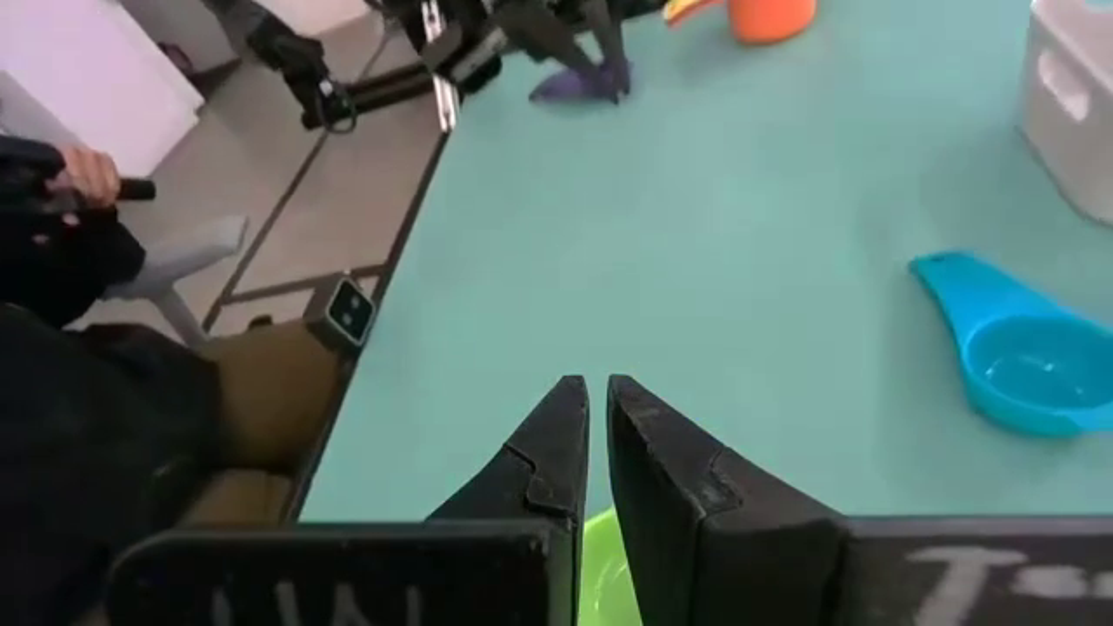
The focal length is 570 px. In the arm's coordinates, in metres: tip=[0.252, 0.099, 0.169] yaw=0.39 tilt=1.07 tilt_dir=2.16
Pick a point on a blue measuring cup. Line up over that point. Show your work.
Blue measuring cup: at (1033, 350)
Going straight down, the gripper lands at: (724, 597)
Offset right in the picture ≈ 0.148 m
Offset up in the picture ≈ 0.084 m
Picture right, in the arm's axes = (cos(yaw), sin(yaw)) = (cos(0.39), sin(0.39)) = (0.925, 0.380)
Picture up, in the arm's axes = (-sin(yaw), cos(yaw)) = (-0.380, 0.925)
Move = offset right × picture right + offset up × picture up = 0.148 × (0.925, 0.380) + 0.084 × (-0.380, 0.925) = (0.105, 0.134) m
Goal = tip + move = (0.252, 0.099) + (0.105, 0.134) = (0.357, 0.233) m
Length of the move = √(0.105² + 0.134²) = 0.170 m
Lined up to begin with (within 0.02 m)? 0.170 ≥ 0.02, so no
